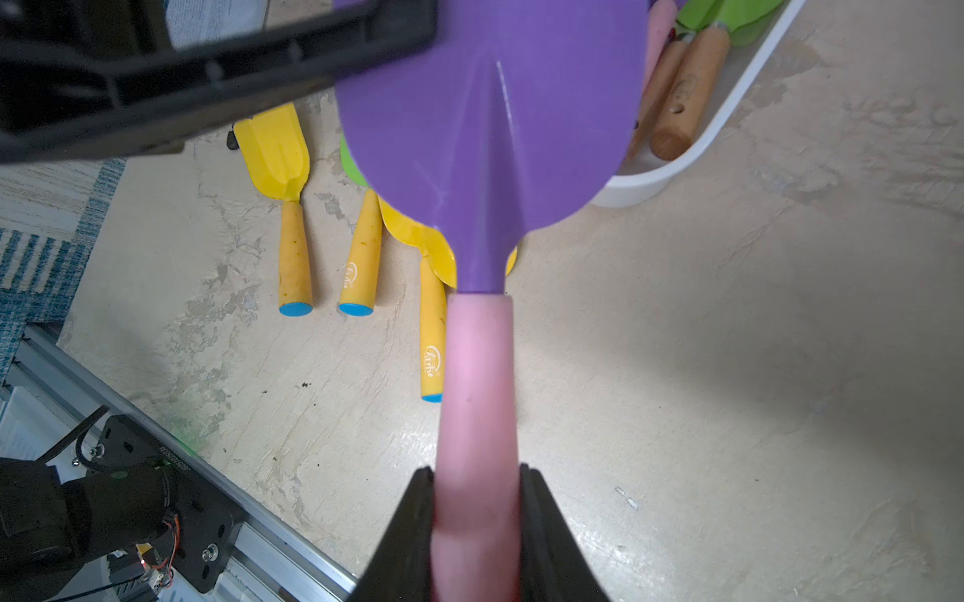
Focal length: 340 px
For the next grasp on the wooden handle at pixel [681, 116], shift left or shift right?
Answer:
Right
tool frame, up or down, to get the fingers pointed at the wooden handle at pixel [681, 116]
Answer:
Up
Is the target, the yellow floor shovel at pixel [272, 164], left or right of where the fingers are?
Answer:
Left
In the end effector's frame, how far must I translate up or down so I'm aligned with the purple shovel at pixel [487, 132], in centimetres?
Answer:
8.5 centimetres up
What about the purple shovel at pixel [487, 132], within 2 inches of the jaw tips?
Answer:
No
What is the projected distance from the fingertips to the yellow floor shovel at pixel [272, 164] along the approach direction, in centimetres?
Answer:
Approximately 28.3 centimetres
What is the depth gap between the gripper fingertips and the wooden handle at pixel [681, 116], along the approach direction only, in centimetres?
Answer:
Approximately 14.8 centimetres
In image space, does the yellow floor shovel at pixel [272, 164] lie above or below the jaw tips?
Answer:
Above
